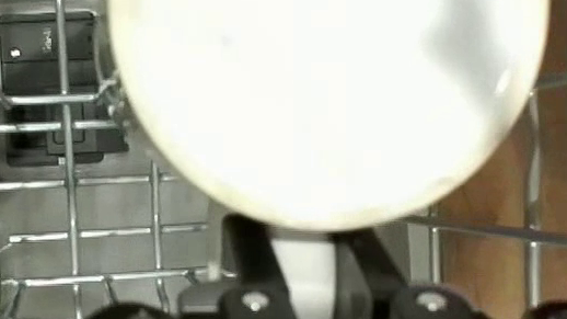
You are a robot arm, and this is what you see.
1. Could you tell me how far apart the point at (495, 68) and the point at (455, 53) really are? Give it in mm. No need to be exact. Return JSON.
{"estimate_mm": 7}
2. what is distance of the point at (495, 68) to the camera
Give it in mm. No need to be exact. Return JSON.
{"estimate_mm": 144}
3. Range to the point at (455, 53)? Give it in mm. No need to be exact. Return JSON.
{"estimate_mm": 143}
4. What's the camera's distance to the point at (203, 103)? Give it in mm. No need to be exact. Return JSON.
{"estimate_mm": 137}
